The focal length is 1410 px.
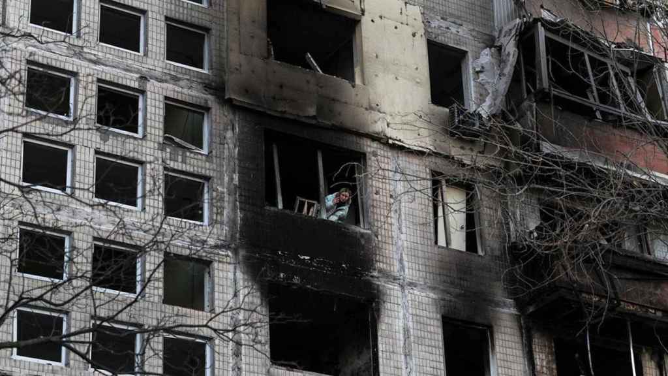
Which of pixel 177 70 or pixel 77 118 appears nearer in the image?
pixel 77 118

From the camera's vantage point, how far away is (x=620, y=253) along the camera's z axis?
2559cm

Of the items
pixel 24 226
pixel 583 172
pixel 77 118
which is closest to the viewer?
pixel 77 118

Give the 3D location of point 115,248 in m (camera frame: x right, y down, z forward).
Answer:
(-3.31, 0.92, 21.38)

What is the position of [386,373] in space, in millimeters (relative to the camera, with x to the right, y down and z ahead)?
(863, 3049, 23125)

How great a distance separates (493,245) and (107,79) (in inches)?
305

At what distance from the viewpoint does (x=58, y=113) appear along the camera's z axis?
2241 centimetres

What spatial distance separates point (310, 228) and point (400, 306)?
6.68 ft

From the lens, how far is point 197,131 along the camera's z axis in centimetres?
2358

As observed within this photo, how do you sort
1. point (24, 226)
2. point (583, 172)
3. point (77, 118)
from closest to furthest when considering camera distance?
point (77, 118)
point (24, 226)
point (583, 172)

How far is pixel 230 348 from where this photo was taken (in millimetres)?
21688

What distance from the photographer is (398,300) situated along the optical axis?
78.3 ft

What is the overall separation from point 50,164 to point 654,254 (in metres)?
12.5

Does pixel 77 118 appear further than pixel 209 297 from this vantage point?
No

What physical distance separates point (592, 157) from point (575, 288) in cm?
277

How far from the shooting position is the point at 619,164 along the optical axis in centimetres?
2233

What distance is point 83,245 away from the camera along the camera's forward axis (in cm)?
2114

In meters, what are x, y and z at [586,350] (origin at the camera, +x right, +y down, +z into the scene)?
(4.69, 3.01, 26.17)

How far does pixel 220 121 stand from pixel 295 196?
7.25 feet

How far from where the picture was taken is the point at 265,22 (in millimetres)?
24844

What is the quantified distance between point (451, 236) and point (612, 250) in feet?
9.58

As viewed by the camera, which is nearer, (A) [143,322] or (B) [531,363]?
(A) [143,322]

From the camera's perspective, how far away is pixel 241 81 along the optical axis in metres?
24.1
